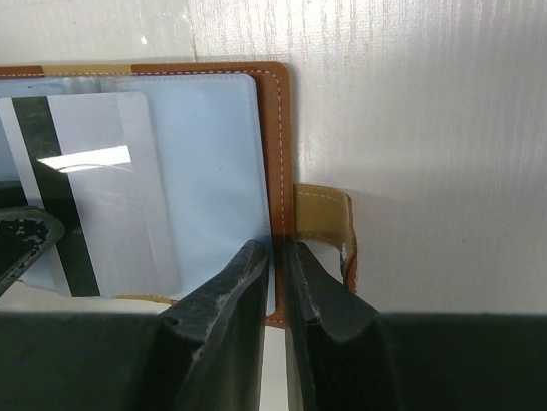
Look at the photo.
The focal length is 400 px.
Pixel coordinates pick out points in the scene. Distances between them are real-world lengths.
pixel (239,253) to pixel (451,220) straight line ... 7 cm.
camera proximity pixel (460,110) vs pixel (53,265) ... Pixel (460,110).
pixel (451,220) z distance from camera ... 13 cm.
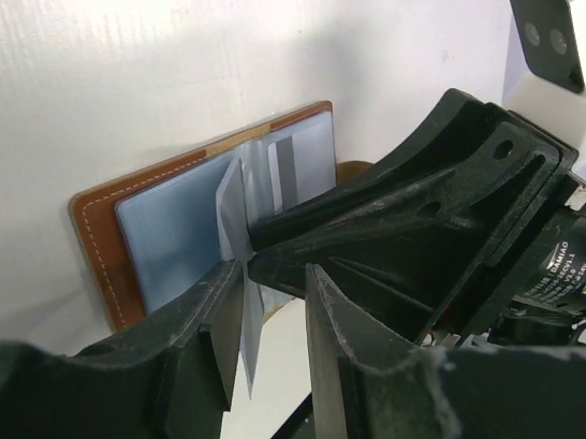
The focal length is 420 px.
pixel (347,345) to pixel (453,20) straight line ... 39 cm.
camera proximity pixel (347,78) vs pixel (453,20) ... Pixel (347,78).
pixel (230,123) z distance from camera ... 18 cm.
